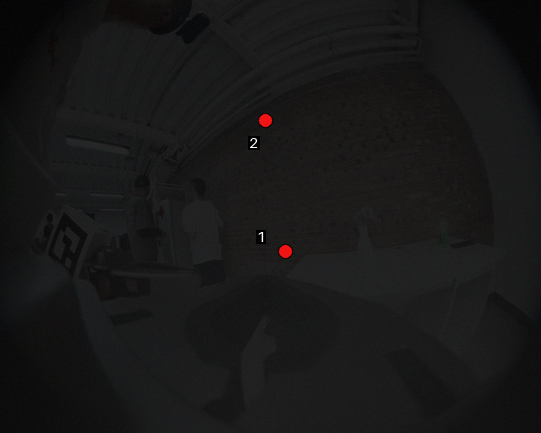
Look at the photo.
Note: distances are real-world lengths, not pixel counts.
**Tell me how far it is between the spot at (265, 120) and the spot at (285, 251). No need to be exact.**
1.5 m.

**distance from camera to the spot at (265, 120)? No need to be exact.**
1.3 m.

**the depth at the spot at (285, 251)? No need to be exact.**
1.2 m.

